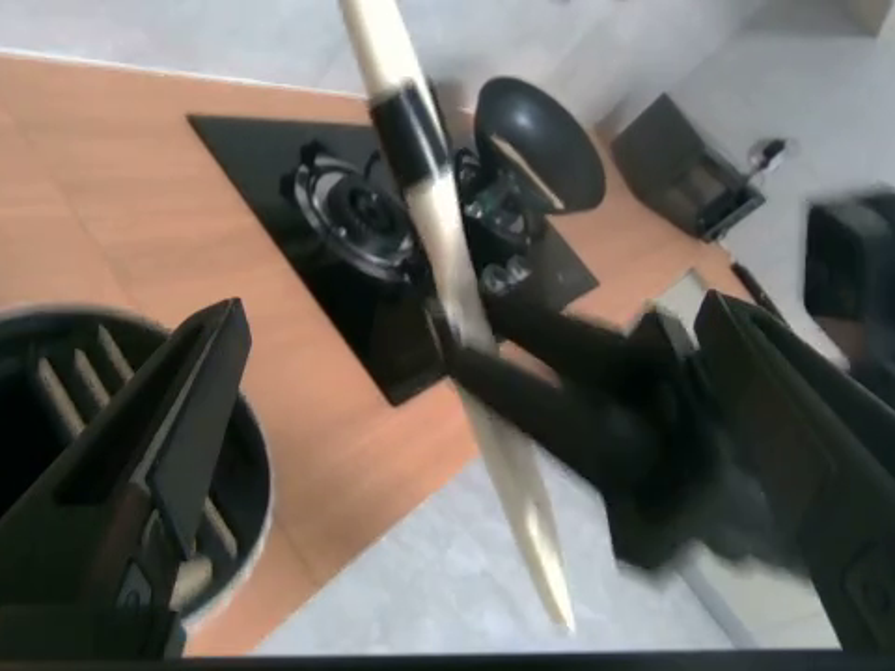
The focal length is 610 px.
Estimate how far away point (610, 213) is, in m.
1.465
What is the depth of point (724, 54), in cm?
186.5
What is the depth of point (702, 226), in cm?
180.0
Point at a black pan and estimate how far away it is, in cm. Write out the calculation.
Position in the image: (530, 136)
Opposite edges: (482, 93), (595, 206)
Apparent size = √((595 − 482)² + (206 − 93)²) = 160 px
True size ≈ 26.6 cm
Distance = focal length × true size / apparent size = 610 × 26.6 / 160 = 101.4 cm
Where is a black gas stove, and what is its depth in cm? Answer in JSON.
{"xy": [306, 170], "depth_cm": 77.7}
